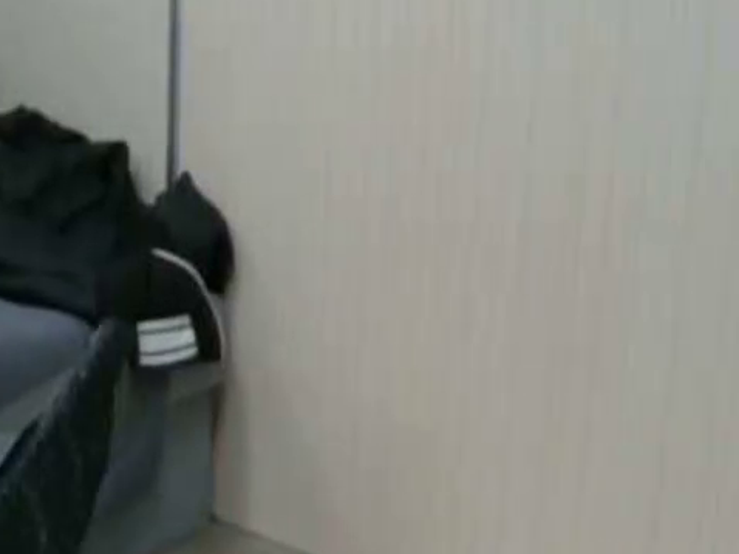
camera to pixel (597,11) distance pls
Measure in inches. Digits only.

34.0

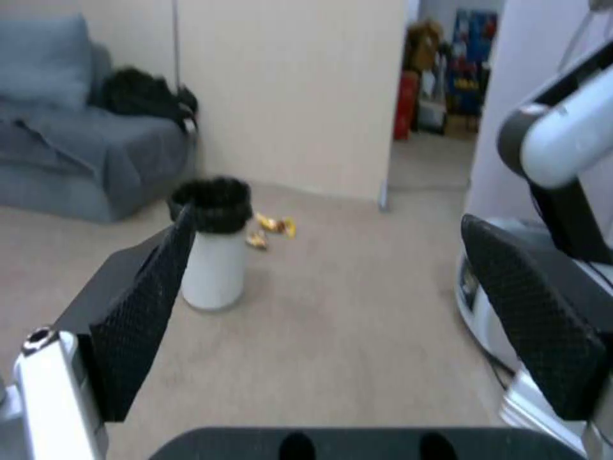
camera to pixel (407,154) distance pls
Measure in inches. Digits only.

125.7

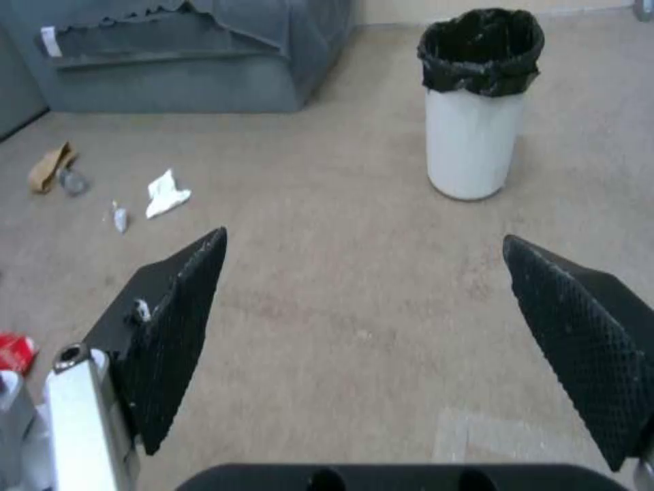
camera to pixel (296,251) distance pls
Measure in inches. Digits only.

31.0

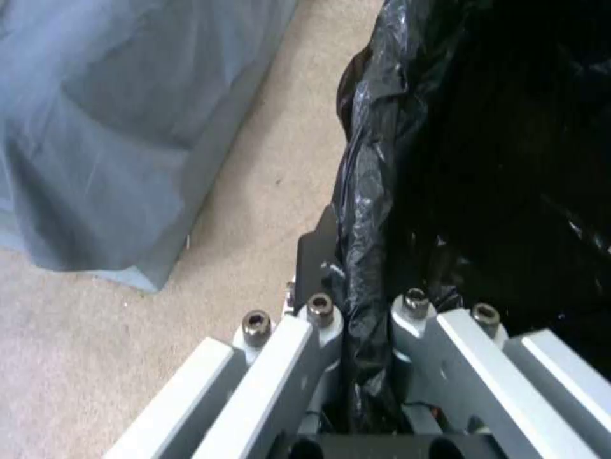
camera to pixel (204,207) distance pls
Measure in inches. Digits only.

22.8

